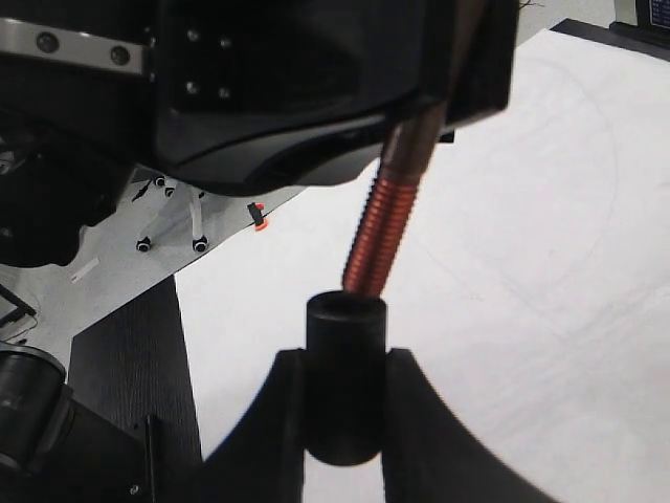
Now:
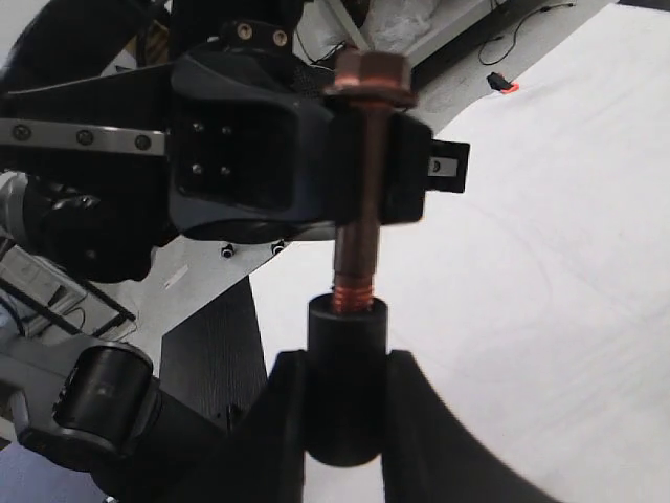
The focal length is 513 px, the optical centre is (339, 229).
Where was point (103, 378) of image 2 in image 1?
[8, 388]
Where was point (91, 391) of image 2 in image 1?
out of view
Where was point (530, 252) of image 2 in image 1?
[464, 263]
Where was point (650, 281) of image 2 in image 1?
[576, 297]
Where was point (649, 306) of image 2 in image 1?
[575, 321]
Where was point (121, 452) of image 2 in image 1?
[26, 470]
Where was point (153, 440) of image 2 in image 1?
[63, 456]
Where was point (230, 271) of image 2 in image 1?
[147, 266]
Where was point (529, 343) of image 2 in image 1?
[462, 354]
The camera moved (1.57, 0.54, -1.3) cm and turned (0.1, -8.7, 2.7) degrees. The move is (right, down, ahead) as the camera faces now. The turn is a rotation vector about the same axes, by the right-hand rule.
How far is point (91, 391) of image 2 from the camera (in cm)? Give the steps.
In image 1: out of view, so can't triangulate
Depth ≈ 42.5 cm
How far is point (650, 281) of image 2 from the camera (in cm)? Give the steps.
In image 1: (576, 297)
Lens distortion: small
With the camera's turn undone = (576, 297) rotated by (-0.1, 8.7, -2.7) degrees = (682, 290)
Parallax in x = 682 - 650 = 32 px
Pixels from centre = 682 - 339 = 343 px
Depth = (focal length * move right - pixels from centre * move ahead) / parallax = (513 * 1.57 - 343 * (-1.3)) / 32 = (805.41 - (-445.9)) / 32 = 1251.31 / 32 = 39.1 cm
